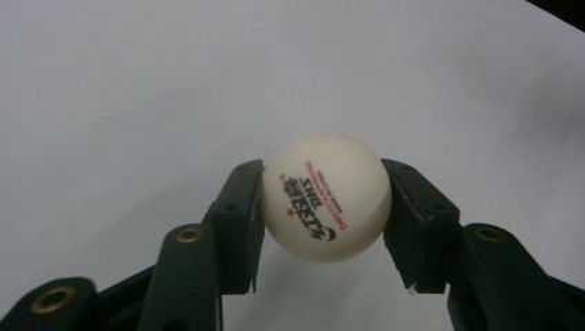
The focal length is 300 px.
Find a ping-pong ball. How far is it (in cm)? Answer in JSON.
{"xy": [326, 202], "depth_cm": 6.9}
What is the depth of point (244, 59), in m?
0.21
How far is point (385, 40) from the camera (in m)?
0.25
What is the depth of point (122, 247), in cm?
13.2
